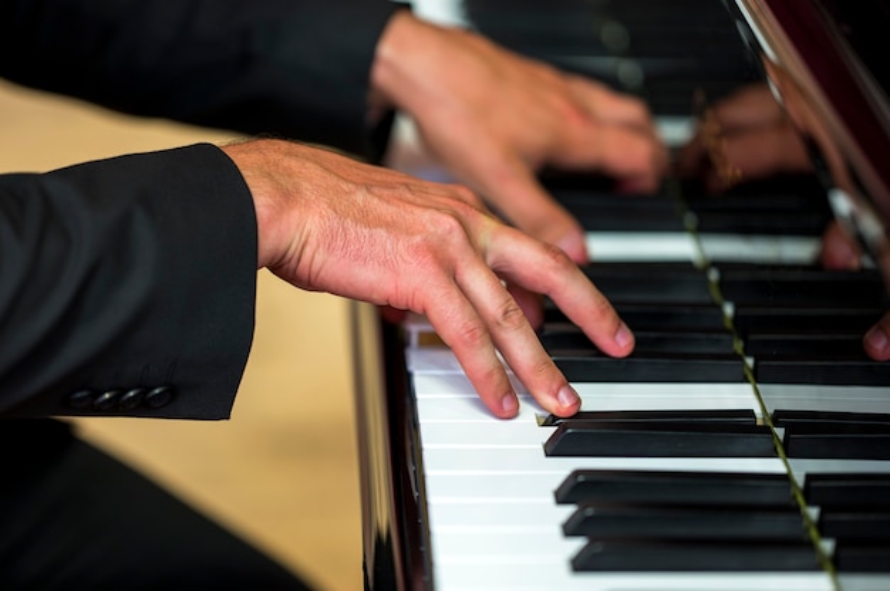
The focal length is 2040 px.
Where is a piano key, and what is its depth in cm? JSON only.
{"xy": [569, 463], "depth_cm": 83.6}
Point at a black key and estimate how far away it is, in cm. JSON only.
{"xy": [694, 557], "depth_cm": 77.3}
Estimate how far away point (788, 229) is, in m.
0.91
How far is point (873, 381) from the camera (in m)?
0.85
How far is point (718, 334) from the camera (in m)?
0.92
